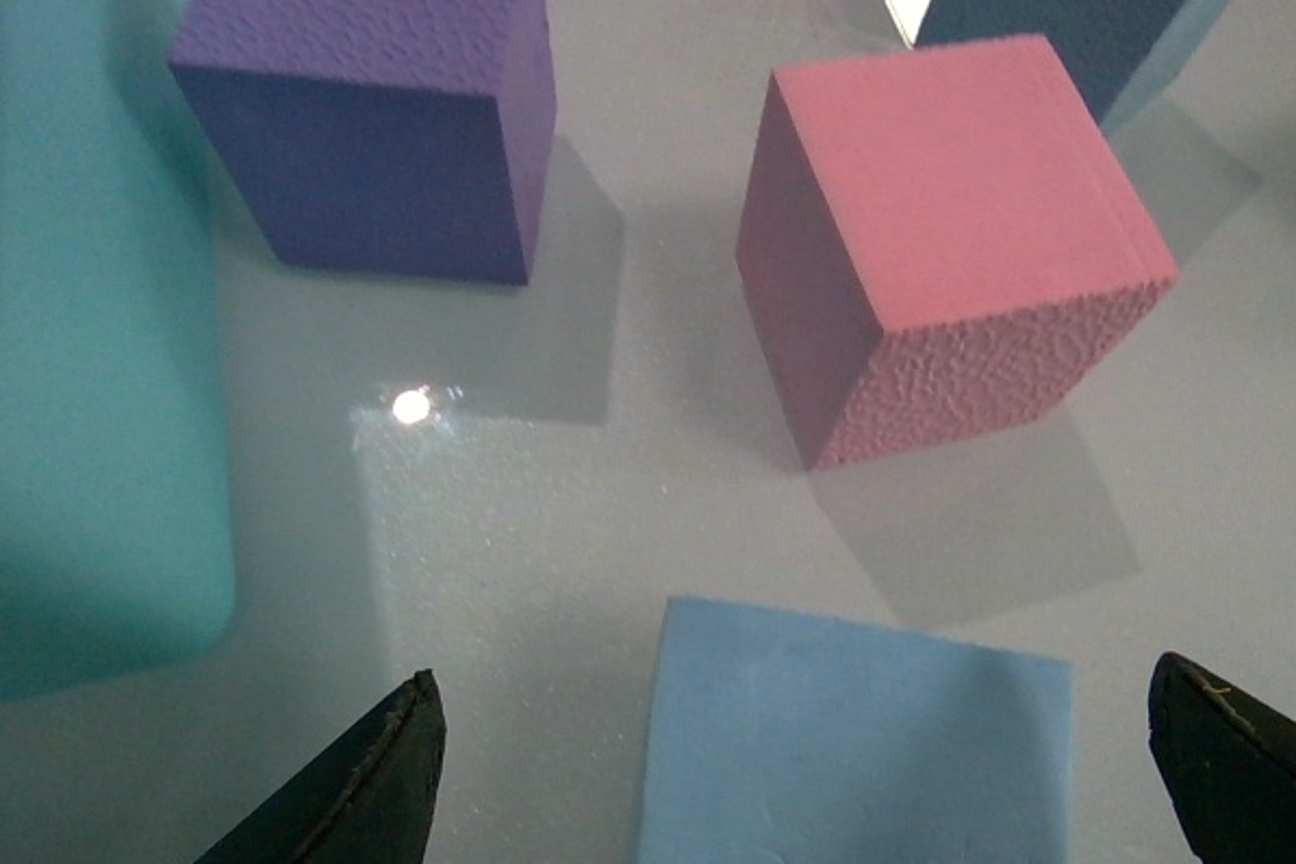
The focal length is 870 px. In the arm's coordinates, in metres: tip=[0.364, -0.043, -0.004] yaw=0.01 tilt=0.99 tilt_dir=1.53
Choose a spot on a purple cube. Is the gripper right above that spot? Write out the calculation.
Purple cube: pixel (370, 87)
Going straight down, the gripper lands at: (747, 694)
Error right in the picture ≈ -0.067 m
Error up in the picture ≈ 0.103 m
Picture right, in the arm's axes = (cos(yaw), sin(yaw)) = (cos(0.01), sin(0.01)) = (1.000, 0.010)
Picture up, in the arm's axes = (-sin(yaw), cos(yaw)) = (-0.010, 1.000)
Move = error right × picture right + error up × picture up = -0.067 × (1.000, 0.010) + 0.103 × (-0.010, 1.000) = (-0.068, 0.102) m
New position = tip + move = (0.364, -0.043) + (-0.068, 0.102) = (0.296, 0.059) m
Length of the move = √((-0.068)² + 0.102²) = 0.123 m
Lined up (within 0.02 m)? 0.123 ≥ 0.02, so no
